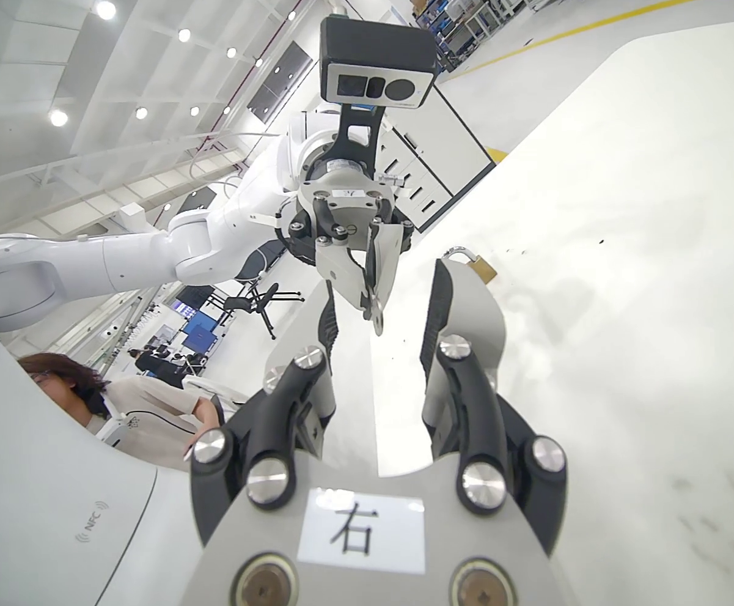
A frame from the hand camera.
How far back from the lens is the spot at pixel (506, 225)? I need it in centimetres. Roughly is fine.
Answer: I'd estimate 37 cm.
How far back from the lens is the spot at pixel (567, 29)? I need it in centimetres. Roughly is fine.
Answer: 253 cm.
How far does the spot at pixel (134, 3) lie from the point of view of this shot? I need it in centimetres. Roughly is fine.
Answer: Looks like 256 cm.
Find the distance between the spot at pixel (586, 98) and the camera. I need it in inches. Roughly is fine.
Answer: 15 in, roughly.
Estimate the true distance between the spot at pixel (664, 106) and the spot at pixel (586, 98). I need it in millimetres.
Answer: Roughly 143 mm.
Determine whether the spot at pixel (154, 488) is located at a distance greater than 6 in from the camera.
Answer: Yes
